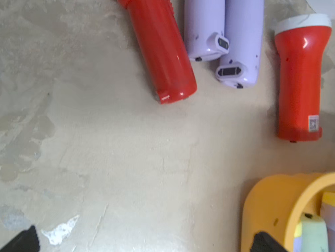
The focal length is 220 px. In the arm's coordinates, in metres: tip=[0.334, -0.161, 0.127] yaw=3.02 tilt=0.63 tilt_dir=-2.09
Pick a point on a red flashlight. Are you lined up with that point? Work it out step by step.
Red flashlight: pixel (151, 24)
Spot straight below the gripper: (115, 191)
Error right in the picture ≈ 0.024 m
Error up in the picture ≈ 0.132 m
Picture right, in the arm's axes = (cos(yaw), sin(yaw)) = (cos(3.02), sin(3.02)) = (-0.993, 0.121)
Picture up, in the arm's axes = (-sin(yaw), cos(yaw)) = (-0.121, -0.993)
Move = error right × picture right + error up × picture up = 0.024 × (-0.993, 0.121) + 0.132 × (-0.121, -0.993) = (-0.040, -0.128) m
Target = tip + move = (0.334, -0.161) + (-0.040, -0.128) = (0.294, -0.289) m
Distance to move = √((-0.040)² + (-0.128)²) = 0.134 m
Lined up (within 0.02 m)? 0.134 ≥ 0.02, so no
